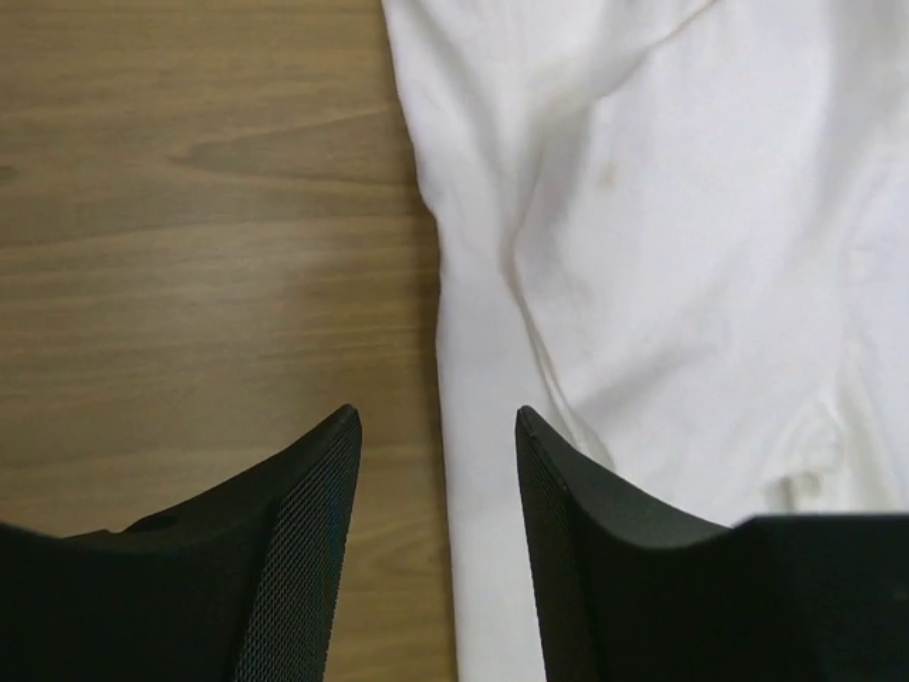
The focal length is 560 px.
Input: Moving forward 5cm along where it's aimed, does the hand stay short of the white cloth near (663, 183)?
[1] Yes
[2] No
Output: 1
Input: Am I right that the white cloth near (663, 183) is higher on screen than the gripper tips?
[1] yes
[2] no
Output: 1
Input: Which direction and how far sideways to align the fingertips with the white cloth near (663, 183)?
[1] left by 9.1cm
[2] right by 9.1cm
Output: 2
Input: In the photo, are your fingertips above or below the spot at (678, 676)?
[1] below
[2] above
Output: 2
